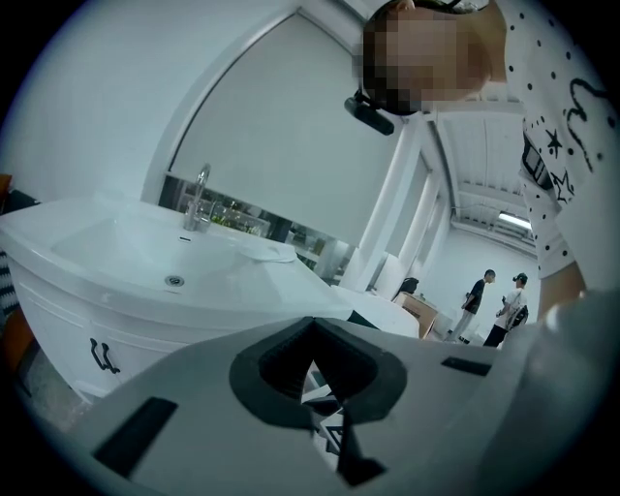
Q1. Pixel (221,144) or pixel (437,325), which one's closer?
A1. pixel (221,144)

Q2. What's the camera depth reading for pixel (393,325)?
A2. 90.3 cm

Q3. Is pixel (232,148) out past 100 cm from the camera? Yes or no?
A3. no

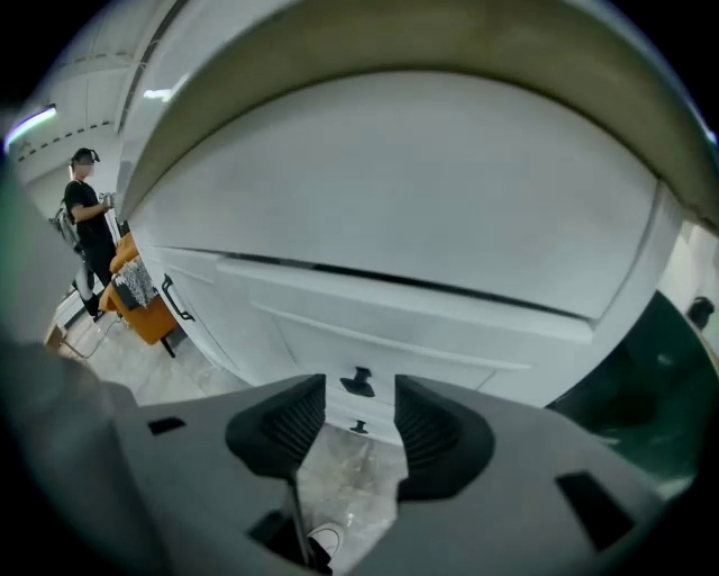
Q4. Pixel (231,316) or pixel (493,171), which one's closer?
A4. pixel (493,171)

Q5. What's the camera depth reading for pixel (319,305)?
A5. 10.8 cm

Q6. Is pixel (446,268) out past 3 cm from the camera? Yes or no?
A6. yes

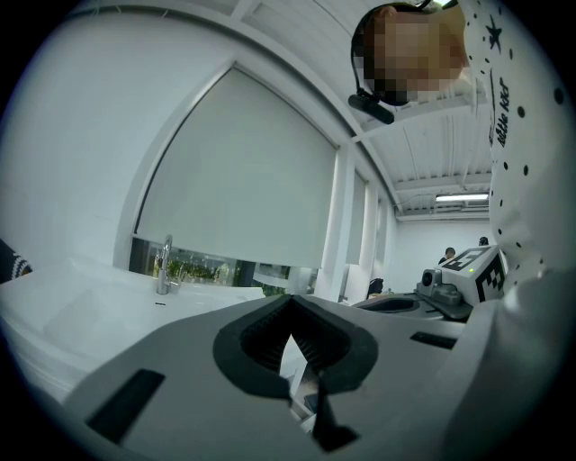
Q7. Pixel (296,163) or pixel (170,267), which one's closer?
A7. pixel (170,267)

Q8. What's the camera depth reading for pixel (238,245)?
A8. 84.1 cm

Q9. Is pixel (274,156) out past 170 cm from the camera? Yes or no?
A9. no

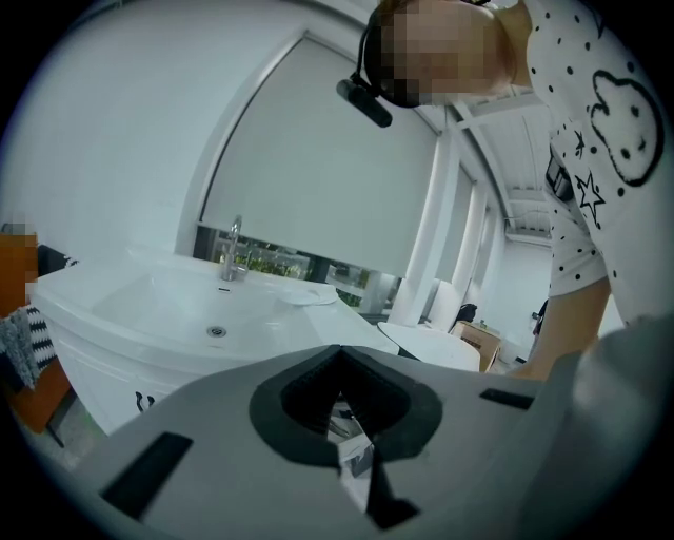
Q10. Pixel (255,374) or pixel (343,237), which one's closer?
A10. pixel (255,374)

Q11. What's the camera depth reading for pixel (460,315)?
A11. 169.1 cm

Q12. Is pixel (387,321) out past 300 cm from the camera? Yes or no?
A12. no

